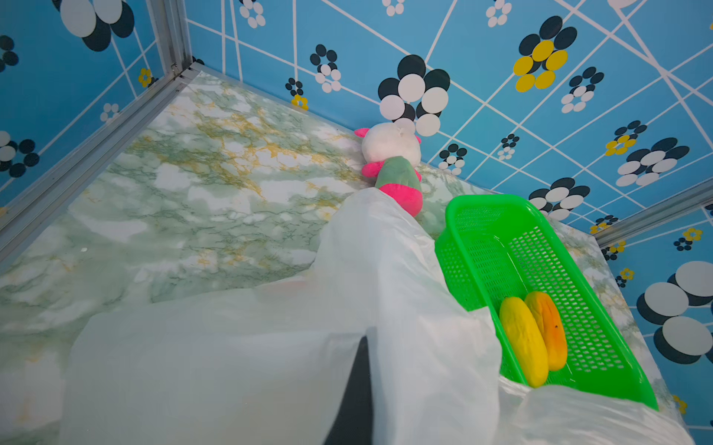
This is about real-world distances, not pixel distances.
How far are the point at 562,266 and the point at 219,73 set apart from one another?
764 millimetres

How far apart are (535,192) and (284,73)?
0.687m

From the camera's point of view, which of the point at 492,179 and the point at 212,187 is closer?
the point at 212,187

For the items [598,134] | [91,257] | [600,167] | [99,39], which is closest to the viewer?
[91,257]

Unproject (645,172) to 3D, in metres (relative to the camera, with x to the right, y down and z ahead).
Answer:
(0.662, -0.074, 0.602)

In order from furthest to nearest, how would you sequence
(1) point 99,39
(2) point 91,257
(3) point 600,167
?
(3) point 600,167
(1) point 99,39
(2) point 91,257

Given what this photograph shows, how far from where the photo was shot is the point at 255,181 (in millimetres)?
403

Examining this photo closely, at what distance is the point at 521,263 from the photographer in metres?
0.529

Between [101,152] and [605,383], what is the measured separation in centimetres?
83.4

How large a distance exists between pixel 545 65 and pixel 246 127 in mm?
555

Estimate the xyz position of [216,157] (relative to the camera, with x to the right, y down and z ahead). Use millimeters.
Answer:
(-248, -73, 397)

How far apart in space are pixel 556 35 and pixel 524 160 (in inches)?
10.21

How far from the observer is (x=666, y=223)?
658mm

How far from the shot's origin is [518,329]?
1.324 ft

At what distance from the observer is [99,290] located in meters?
0.264

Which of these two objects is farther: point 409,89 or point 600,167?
point 600,167

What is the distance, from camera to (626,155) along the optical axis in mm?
573

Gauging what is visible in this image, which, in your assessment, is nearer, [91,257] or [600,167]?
[91,257]

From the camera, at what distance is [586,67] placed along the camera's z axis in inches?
17.81

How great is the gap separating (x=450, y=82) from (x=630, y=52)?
29.9 centimetres

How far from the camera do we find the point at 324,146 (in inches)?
19.81

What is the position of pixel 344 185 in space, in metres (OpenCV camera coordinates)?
(-0.051, -0.037, 0.471)

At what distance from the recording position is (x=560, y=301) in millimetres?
471
